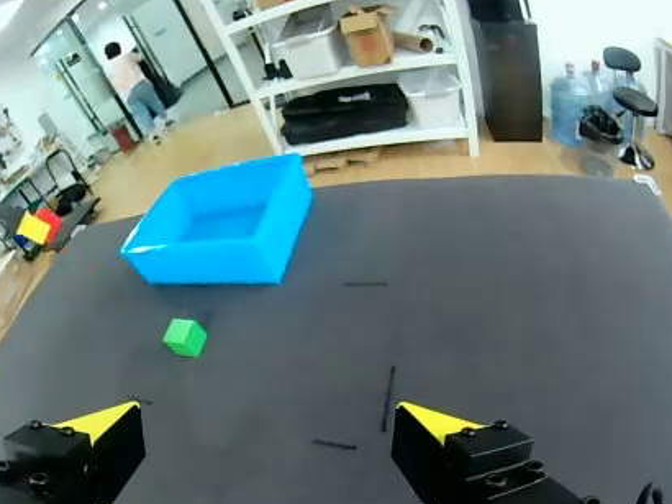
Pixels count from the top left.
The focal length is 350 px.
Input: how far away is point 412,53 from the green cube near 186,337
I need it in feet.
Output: 5.5 ft
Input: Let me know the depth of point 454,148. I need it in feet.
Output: 5.9 ft
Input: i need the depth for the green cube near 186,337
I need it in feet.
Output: 1.1 ft
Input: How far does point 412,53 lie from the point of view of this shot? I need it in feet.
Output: 4.9 ft
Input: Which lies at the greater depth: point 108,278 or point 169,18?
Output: Point 169,18
